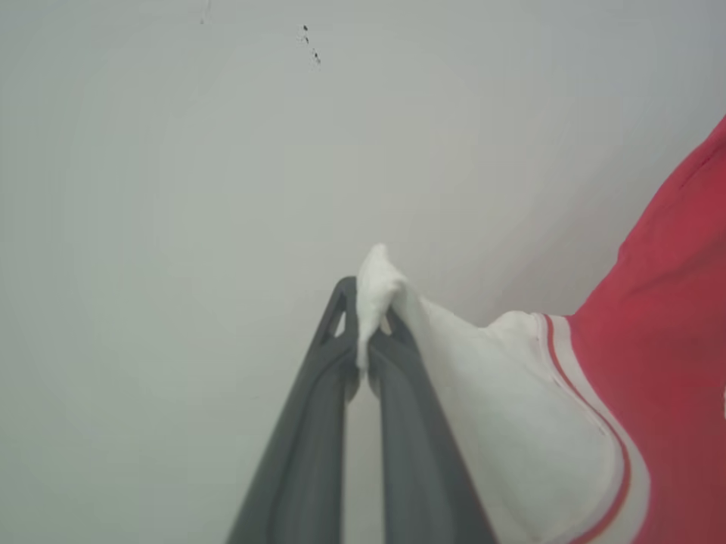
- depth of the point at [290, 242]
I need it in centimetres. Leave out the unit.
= 40.6
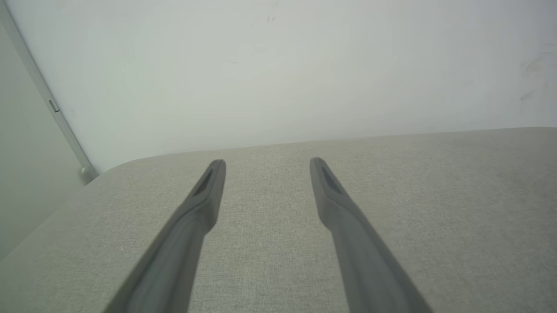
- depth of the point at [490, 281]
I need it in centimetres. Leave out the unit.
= 18.3
